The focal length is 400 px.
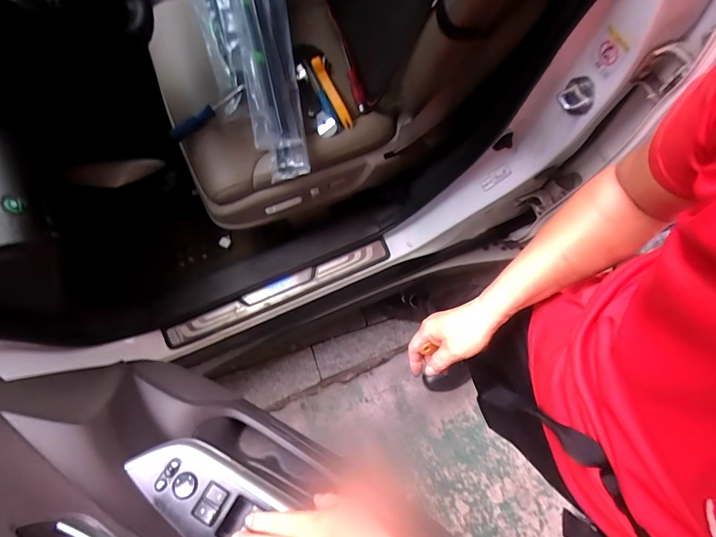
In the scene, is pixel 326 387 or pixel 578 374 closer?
pixel 578 374

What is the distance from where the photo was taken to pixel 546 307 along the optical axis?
528 mm

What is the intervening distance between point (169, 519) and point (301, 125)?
2.159 ft

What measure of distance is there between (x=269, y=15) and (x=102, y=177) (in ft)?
1.764

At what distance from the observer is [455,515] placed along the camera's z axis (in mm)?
1187

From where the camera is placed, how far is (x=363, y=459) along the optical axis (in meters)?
1.197

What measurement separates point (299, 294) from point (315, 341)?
1.416 feet

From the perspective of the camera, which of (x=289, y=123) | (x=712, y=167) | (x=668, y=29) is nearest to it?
(x=712, y=167)

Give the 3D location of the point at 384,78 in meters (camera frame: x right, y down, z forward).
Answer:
(0.058, -0.417, 0.867)

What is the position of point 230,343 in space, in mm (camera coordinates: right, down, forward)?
(-336, 198, 1038)

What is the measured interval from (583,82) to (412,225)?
1.585ft

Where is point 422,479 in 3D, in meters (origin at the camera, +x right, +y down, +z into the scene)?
(0.199, 0.651, 1.221)

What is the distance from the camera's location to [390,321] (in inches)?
55.47

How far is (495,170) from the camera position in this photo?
807 millimetres

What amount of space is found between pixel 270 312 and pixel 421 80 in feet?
2.087

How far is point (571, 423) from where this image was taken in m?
0.421

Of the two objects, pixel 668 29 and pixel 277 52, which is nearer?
pixel 668 29

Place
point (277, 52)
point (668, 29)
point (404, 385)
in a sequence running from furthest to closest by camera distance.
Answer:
point (404, 385) → point (277, 52) → point (668, 29)

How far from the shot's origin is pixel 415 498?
46.98 inches

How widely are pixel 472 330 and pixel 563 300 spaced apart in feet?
0.425

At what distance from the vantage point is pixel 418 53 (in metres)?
0.666

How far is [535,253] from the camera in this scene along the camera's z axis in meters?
0.490
